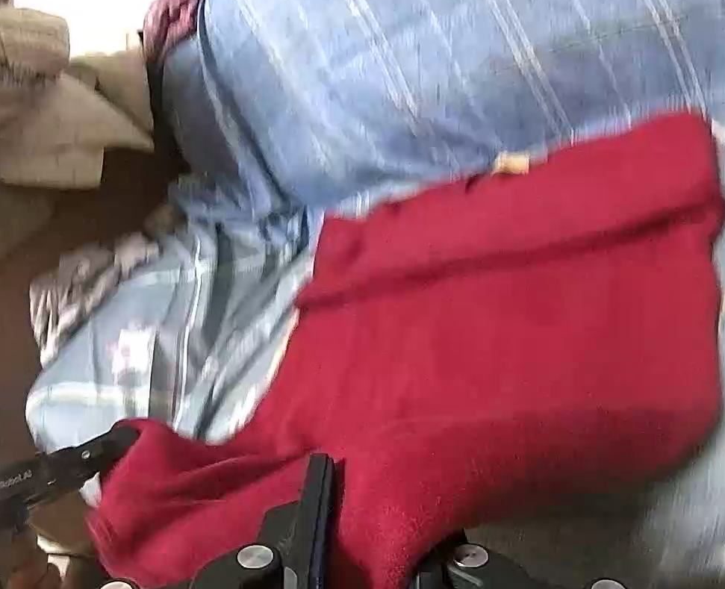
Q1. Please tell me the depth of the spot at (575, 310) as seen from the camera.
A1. That's 22.4 cm.

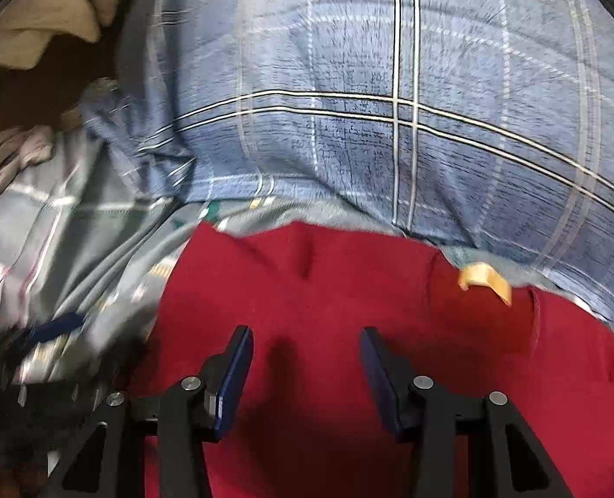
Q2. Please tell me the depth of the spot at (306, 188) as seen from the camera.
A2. That's 23.3 cm.

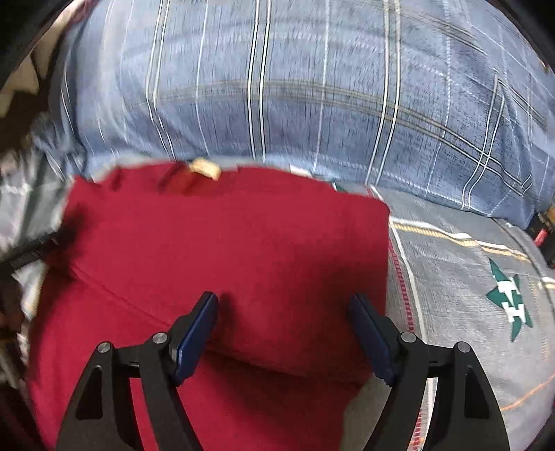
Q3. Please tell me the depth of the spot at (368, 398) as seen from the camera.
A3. That's 9.2 cm.

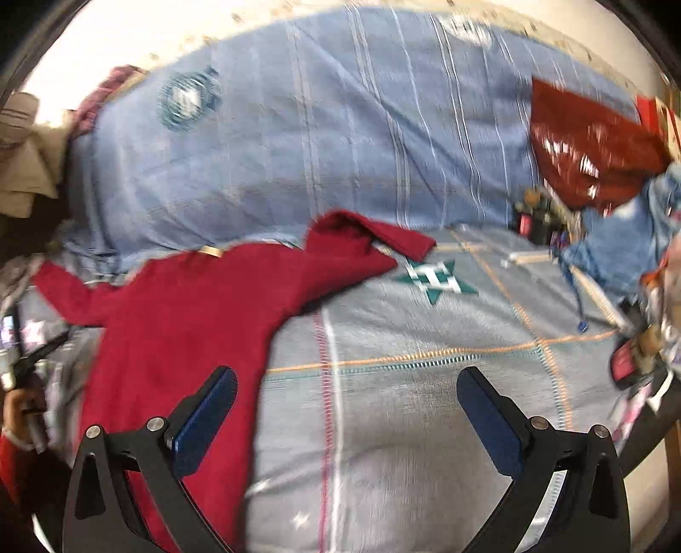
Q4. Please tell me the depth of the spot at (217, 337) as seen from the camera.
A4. That's 28.7 cm.

